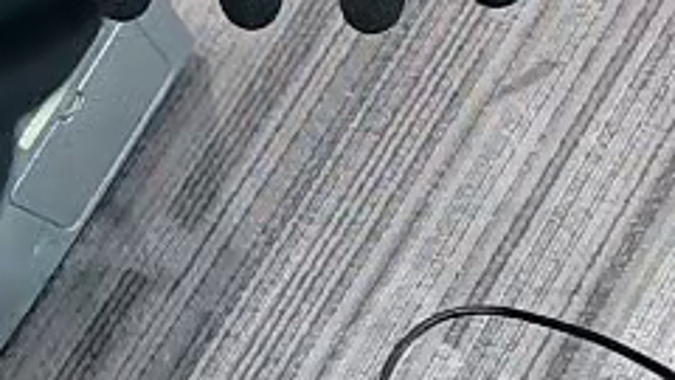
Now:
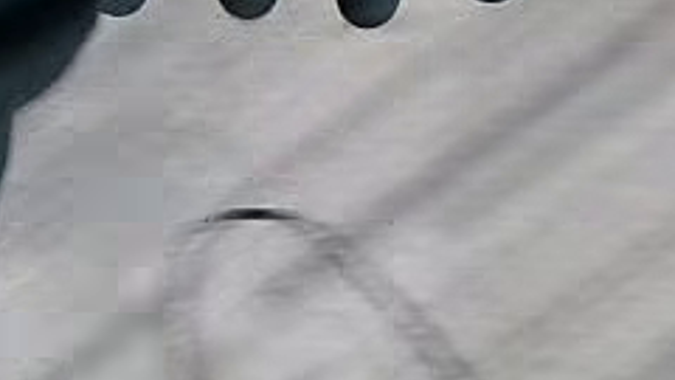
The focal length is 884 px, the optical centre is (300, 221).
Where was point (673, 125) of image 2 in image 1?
out of view
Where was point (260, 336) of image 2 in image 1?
out of view
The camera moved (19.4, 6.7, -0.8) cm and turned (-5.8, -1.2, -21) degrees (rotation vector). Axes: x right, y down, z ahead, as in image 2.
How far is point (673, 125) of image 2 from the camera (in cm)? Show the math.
In image 1: out of view, so can't triangulate
Depth by eye ≈ 61.2 cm
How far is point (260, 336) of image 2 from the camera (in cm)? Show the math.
In image 1: out of view, so can't triangulate
Depth by eye ≈ 62.2 cm
